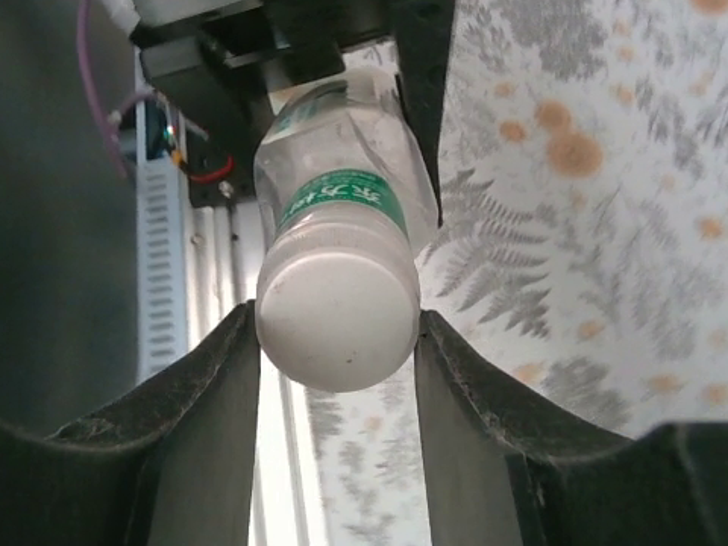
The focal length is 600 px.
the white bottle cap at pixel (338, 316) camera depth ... 0.134 m
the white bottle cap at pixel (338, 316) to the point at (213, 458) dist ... 0.053 m
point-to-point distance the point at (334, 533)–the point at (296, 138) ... 0.320 m
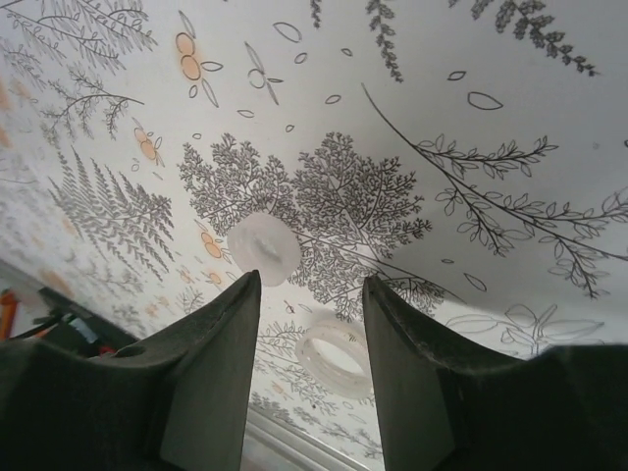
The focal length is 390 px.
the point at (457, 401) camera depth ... 0.051 m
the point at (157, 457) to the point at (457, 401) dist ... 0.047 m
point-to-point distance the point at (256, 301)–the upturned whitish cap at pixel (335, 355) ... 0.077 m
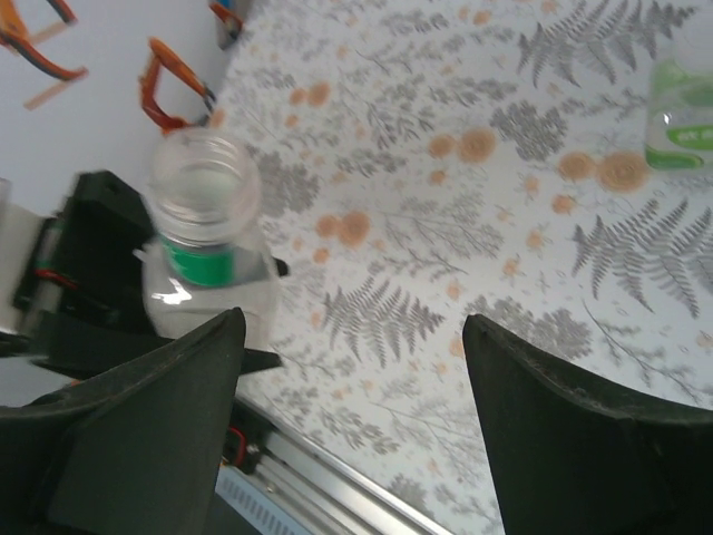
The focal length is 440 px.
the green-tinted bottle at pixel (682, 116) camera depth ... 0.296 m
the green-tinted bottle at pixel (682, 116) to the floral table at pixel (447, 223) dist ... 0.230 m
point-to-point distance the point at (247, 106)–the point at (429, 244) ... 0.412 m
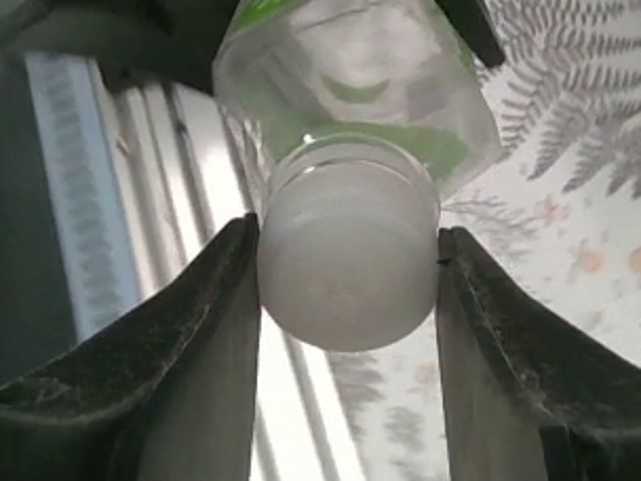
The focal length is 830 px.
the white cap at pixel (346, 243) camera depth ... 0.137 m
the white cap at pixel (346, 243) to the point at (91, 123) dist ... 0.388 m
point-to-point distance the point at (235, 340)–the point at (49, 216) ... 0.408 m
